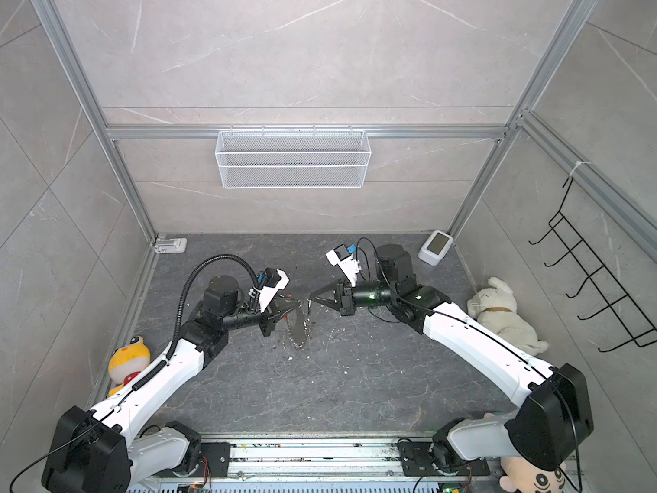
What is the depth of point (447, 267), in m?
1.143
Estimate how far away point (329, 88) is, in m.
0.862
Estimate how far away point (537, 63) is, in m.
0.819
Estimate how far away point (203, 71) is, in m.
0.820
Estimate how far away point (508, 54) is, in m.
0.803
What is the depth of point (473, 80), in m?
0.850
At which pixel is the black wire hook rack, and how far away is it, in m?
(616, 301), 0.642 m
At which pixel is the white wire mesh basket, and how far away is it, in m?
(258, 162), 0.904 m
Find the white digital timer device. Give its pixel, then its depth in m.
(432, 251), 1.125 m
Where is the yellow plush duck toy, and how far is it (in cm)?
(126, 361), 83.1 cm
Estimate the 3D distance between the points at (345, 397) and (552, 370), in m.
0.505
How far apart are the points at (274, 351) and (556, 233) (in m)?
0.797
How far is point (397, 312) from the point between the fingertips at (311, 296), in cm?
20.0
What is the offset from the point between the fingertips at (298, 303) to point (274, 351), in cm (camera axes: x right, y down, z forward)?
-6.3, 16.7, 19.1
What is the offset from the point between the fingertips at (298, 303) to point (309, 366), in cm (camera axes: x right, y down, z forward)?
3.7, 20.3, 16.1
